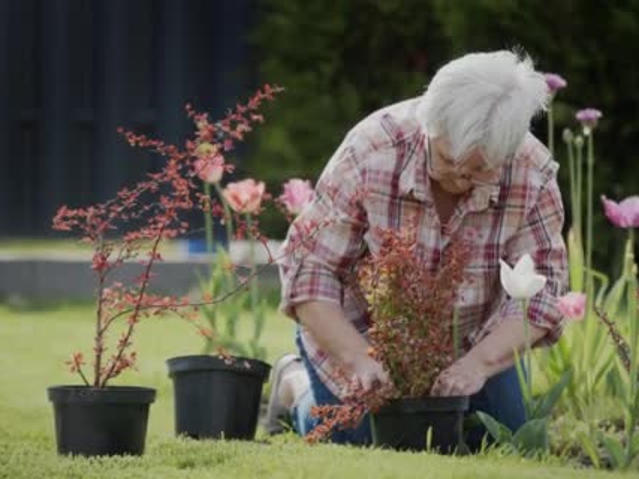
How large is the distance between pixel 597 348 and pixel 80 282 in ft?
29.2

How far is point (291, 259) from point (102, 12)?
11.5m

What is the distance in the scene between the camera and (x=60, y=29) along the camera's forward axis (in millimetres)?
18374

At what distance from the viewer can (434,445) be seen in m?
6.41

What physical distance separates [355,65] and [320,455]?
978 centimetres

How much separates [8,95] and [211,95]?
1451 millimetres

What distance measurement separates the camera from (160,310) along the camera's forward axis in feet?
21.2

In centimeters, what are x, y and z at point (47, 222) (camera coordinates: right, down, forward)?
(-185, -12, 1823)

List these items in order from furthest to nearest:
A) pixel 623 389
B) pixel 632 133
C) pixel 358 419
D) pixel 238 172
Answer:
pixel 238 172, pixel 632 133, pixel 623 389, pixel 358 419

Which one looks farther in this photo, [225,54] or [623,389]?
[225,54]

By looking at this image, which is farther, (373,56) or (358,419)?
(373,56)

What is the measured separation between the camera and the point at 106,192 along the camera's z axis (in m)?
18.2

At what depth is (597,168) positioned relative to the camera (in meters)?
13.7

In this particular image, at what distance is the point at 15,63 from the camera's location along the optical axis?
1839 centimetres

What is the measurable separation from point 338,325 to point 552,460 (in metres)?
0.70

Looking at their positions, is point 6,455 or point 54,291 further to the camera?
point 54,291

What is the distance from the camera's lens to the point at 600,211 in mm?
13728

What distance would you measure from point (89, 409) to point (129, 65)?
1214cm

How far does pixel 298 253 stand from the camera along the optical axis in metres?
6.95

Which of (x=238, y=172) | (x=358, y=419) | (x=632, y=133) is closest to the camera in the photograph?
(x=358, y=419)

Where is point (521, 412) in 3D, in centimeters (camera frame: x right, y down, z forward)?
(56, 48, 741)

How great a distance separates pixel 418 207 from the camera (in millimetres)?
6891

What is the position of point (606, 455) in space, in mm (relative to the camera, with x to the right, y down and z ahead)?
(754, 568, 7042)
